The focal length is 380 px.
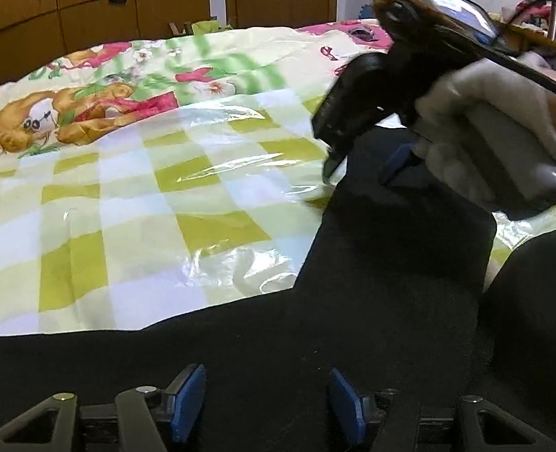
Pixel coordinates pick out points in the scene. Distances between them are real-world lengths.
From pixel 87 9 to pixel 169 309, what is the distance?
6.846ft

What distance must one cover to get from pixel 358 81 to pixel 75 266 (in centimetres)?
22.5

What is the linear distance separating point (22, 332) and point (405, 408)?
0.220 meters

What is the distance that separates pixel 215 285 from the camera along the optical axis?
0.220 m

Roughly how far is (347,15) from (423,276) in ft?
10.366

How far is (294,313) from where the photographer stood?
187 millimetres

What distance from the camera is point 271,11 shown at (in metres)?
2.559

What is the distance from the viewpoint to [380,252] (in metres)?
0.227

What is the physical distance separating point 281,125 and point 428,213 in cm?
24.3

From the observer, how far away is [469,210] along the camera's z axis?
0.891 feet

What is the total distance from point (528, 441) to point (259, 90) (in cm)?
53.9

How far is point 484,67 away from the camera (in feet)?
0.536

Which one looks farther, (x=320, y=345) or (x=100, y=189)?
(x=100, y=189)

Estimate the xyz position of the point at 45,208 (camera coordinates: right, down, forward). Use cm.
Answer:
(-19.3, -2.1, 27.4)

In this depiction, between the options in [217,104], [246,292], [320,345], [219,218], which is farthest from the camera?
[217,104]

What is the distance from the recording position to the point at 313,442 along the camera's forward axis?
0.126m

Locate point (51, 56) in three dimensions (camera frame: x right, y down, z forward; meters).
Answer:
(-1.198, -0.974, 1.641)

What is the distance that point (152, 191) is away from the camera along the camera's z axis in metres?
0.330

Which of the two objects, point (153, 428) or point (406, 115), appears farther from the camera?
point (406, 115)

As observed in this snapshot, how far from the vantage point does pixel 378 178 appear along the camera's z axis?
0.302m

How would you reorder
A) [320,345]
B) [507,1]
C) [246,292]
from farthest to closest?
1. [507,1]
2. [246,292]
3. [320,345]

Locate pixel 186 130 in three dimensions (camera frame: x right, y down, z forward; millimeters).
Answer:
(-109, -119, 442)

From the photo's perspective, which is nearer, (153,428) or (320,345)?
(153,428)
